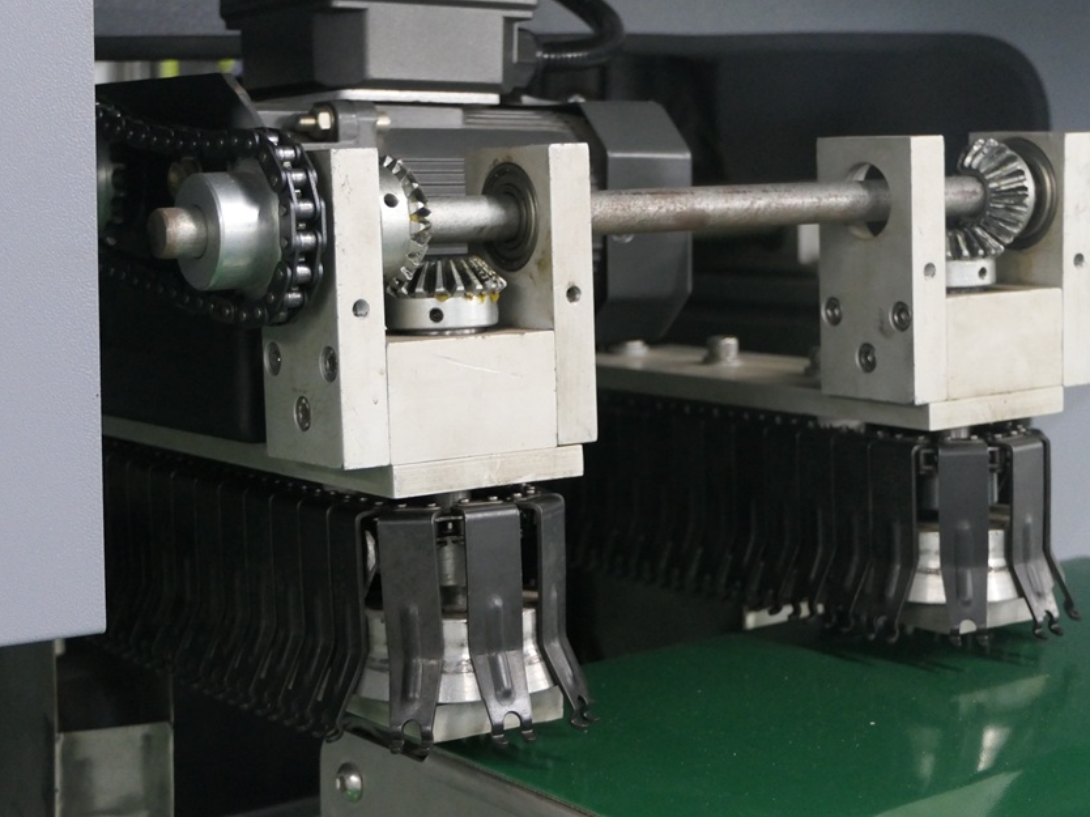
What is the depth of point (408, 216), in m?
0.857
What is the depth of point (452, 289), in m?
0.874
